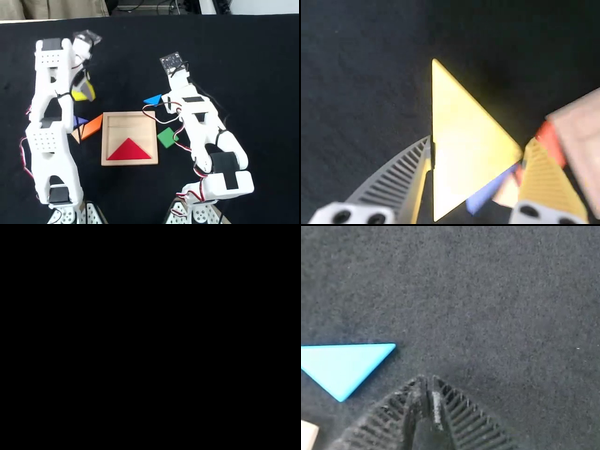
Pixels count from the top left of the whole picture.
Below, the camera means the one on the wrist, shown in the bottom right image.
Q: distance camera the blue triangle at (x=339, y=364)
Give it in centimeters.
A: 12.7cm
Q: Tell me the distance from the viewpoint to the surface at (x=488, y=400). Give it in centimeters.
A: 14.1cm
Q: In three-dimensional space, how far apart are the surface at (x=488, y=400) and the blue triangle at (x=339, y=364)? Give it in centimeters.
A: 7.1cm
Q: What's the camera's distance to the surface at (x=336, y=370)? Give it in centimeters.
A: 12.7cm
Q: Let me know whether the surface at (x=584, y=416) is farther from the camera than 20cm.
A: No
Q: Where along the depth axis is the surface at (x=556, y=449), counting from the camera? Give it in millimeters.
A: 143mm
